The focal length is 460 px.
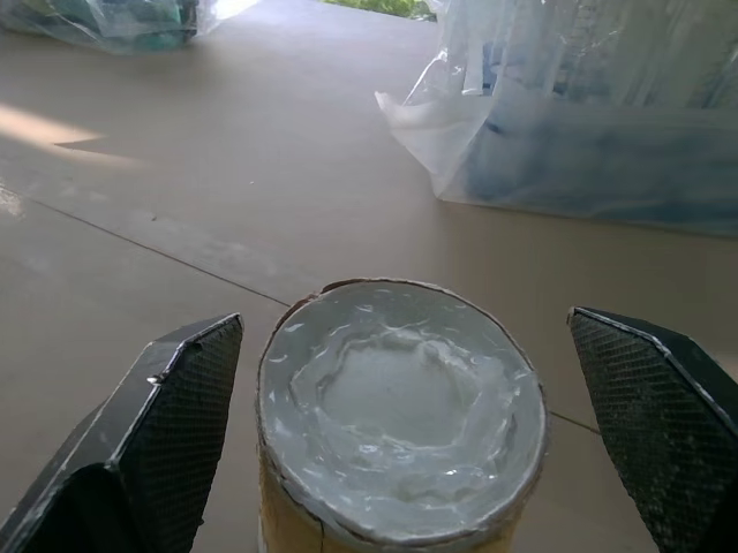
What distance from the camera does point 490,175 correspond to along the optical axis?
0.238m

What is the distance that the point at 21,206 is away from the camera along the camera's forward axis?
0.243 meters

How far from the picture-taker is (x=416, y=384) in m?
0.081

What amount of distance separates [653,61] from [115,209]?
26.7 cm

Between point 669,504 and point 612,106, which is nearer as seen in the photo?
point 669,504

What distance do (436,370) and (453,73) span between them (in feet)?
0.555

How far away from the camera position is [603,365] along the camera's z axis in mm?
86

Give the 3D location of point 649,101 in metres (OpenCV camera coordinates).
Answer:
(0.131, -0.080, 0.204)

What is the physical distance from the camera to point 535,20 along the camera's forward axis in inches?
7.46

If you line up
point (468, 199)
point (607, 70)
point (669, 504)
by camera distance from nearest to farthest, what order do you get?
point (669, 504), point (607, 70), point (468, 199)

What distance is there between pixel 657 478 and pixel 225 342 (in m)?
0.077

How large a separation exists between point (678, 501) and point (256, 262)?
0.596 ft

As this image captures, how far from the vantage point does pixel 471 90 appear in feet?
0.673

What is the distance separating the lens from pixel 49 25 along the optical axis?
38.5cm

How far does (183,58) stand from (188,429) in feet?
1.337

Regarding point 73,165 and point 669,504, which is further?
point 73,165

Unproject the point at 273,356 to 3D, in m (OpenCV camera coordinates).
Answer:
(-0.015, 0.014, 0.078)

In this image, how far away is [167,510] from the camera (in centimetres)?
6.3

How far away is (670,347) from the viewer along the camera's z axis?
0.230ft

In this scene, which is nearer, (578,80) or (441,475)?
(441,475)

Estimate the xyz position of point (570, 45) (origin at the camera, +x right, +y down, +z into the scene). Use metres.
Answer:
(0.089, -0.100, 0.193)

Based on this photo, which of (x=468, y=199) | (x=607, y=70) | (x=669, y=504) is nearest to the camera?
(x=669, y=504)
